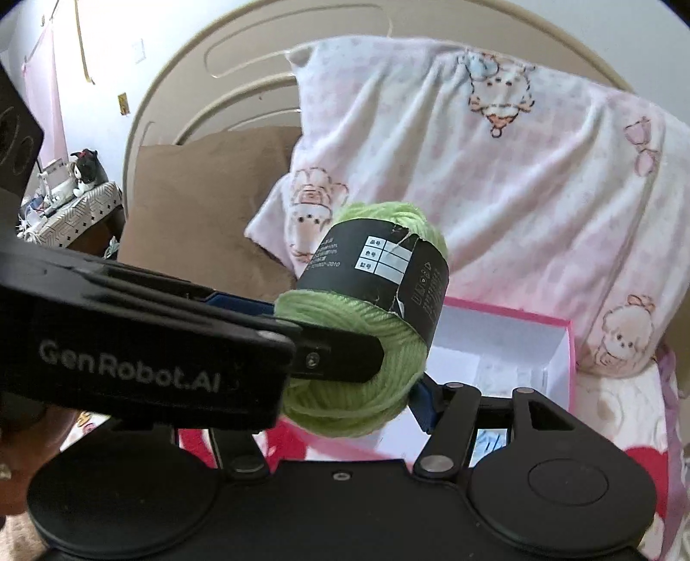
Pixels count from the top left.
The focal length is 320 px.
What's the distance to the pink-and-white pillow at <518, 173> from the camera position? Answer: approximately 30.7 cm
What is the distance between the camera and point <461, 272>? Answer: approximately 39.5 cm
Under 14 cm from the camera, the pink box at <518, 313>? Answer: no
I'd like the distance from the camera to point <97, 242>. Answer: approximately 110.4 cm
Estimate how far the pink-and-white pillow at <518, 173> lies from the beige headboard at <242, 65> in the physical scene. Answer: approximately 52.5 cm
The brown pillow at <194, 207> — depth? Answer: approximately 54.5 cm
